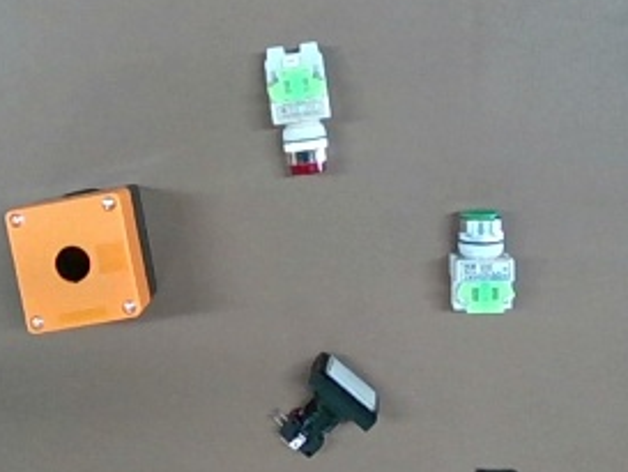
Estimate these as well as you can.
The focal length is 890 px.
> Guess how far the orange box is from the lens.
541 mm.
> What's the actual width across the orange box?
80 mm.
